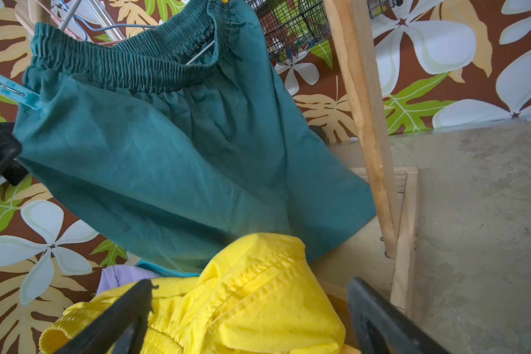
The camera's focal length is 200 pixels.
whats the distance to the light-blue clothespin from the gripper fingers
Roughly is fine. approximately 239 millimeters
